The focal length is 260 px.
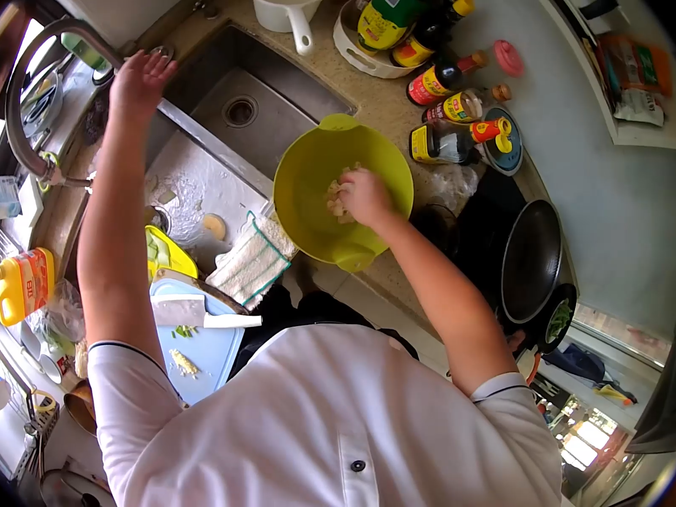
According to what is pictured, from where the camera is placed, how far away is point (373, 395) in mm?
246

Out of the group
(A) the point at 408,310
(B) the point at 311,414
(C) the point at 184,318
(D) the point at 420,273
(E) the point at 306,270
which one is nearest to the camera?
(B) the point at 311,414

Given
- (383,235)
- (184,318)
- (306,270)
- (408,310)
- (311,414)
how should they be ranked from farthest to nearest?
(306,270)
(408,310)
(184,318)
(383,235)
(311,414)

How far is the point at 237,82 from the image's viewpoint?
23.02 inches

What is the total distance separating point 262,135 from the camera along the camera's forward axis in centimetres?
64.9

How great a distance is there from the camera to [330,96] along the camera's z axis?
0.505m

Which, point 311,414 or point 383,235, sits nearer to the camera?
point 311,414

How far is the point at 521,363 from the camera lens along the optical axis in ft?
2.420

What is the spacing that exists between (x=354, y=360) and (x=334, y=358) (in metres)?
0.027

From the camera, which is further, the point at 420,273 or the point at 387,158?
the point at 387,158

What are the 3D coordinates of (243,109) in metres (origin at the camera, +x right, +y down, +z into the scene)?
(-0.292, -0.447, 0.679)

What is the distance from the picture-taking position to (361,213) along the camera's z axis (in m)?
0.419

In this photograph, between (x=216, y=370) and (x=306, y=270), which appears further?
(x=306, y=270)

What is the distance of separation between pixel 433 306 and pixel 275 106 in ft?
2.171

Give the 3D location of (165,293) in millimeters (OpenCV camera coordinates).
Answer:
(-357, 85, 450)

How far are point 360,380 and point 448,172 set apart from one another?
0.476m

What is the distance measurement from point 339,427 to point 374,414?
0.038 metres

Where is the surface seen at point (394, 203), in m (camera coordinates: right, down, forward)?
(0.100, -0.089, 0.452)

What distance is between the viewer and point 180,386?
48.5 centimetres

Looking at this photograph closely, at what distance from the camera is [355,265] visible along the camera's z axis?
0.449 metres

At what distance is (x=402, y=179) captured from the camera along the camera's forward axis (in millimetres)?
432

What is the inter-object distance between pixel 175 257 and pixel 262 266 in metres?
0.235

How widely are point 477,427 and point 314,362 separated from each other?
21.3 centimetres
